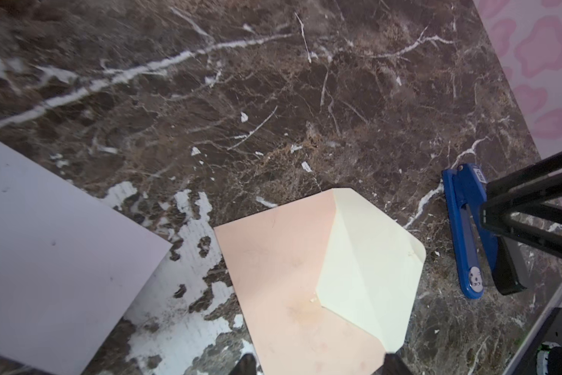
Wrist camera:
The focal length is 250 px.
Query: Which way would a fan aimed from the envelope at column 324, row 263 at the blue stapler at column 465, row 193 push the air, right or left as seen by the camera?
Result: Right.
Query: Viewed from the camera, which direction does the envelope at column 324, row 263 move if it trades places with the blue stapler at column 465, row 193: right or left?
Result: Right.
